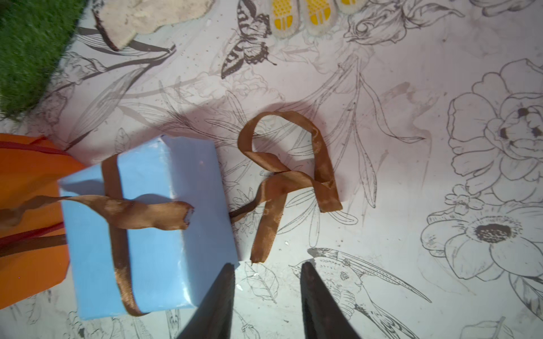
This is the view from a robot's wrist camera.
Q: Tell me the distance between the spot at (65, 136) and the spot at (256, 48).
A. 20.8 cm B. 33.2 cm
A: B
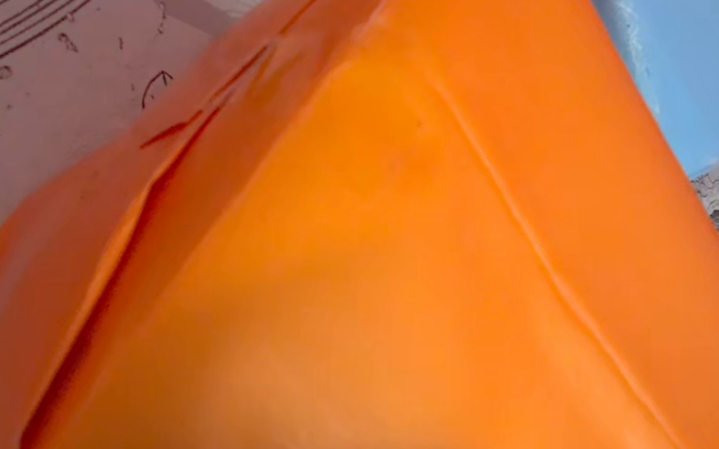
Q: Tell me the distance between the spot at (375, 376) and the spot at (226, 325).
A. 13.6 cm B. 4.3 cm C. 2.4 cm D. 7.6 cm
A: C
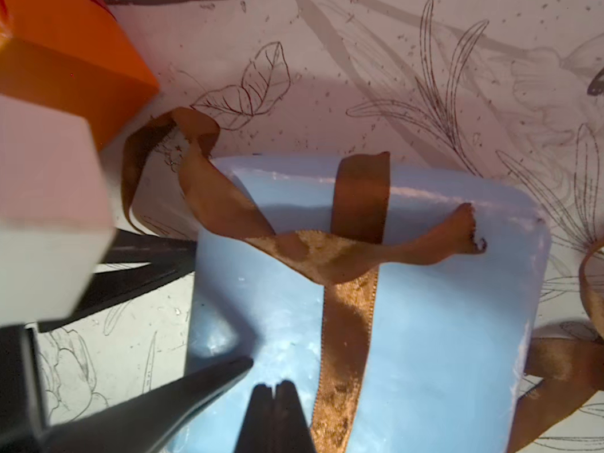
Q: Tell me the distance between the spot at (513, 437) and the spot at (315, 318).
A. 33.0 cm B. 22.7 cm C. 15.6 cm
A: C
